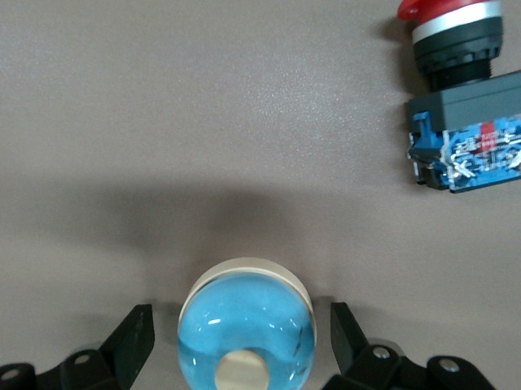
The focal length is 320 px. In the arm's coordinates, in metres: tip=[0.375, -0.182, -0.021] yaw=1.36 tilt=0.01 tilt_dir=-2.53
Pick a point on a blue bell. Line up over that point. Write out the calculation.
Blue bell: at (247, 320)
Going straight down, the gripper lands at: (241, 310)
Gap right in the image: about 0.006 m
Gap up in the image: about 0.017 m, ignoring height (the point only appears below the landing spot because of the viewpoint)
Image right, in the arm's axes = (cos(yaw), sin(yaw)) = (cos(1.36), sin(1.36)) = (0.209, 0.978)
Image up, in the arm's axes = (-sin(yaw), cos(yaw)) = (-0.978, 0.209)
Move = gap right * image right + gap up * image up = 0.006 * (0.209, 0.978) + 0.017 * (-0.978, 0.209) = (-0.015, 0.009) m
Target = tip + move = (0.375, -0.182) + (-0.015, 0.009) = (0.360, -0.173) m
Length of the move = sqrt((-0.015)^2 + 0.009^2) = 0.017 m
Lined up before the move (within 0.02 m)? 0.017 < 0.02, so yes
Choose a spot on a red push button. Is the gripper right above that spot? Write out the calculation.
Red push button: at (464, 105)
Going straight down, the gripper lands at: (241, 310)
Gap right in the image: about 0.086 m
Gap up in the image: about 0.097 m
Image right, in the arm's axes = (cos(yaw), sin(yaw)) = (cos(1.36), sin(1.36)) = (0.209, 0.978)
Image up, in the arm's axes = (-sin(yaw), cos(yaw)) = (-0.978, 0.209)
Move = gap right * image right + gap up * image up = 0.086 * (0.209, 0.978) + 0.097 * (-0.978, 0.209) = (-0.077, 0.104) m
Target = tip + move = (0.375, -0.182) + (-0.077, 0.104) = (0.298, -0.078) m
Length of the move = sqrt((-0.077)^2 + 0.104^2) = 0.129 m
Lined up (within 0.02 m)? 0.129 >= 0.02, so no
